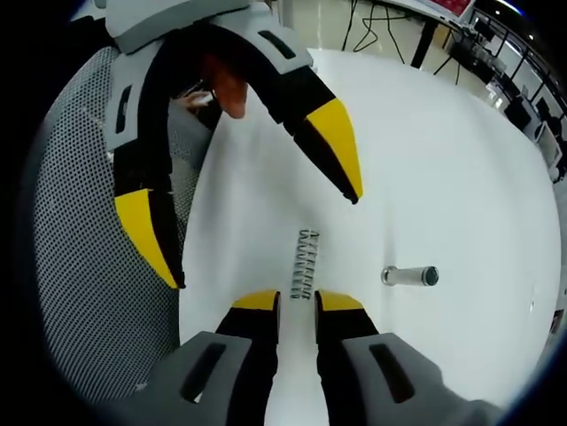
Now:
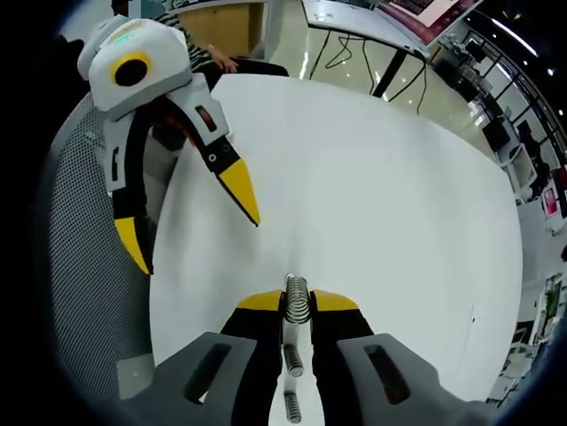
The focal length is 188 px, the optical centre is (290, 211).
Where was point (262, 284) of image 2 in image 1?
[352, 284]
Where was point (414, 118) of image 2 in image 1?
[455, 89]
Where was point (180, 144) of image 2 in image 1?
[215, 119]
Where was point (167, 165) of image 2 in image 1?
[199, 143]
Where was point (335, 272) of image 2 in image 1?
[434, 256]
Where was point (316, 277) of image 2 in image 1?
[416, 265]
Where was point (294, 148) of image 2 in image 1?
[358, 112]
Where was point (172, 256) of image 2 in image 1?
[211, 259]
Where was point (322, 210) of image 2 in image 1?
[408, 180]
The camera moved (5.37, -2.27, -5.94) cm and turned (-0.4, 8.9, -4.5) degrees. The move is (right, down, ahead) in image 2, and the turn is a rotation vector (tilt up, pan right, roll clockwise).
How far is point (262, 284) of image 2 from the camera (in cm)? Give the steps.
Match in image 1: (352, 284)
Lens distortion: too large to triangulate
Estimated depth ~ 19.8 cm
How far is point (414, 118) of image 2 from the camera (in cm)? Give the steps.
Match in image 1: (455, 89)
Lens distortion: too large to triangulate
Estimated depth ~ 33.6 cm
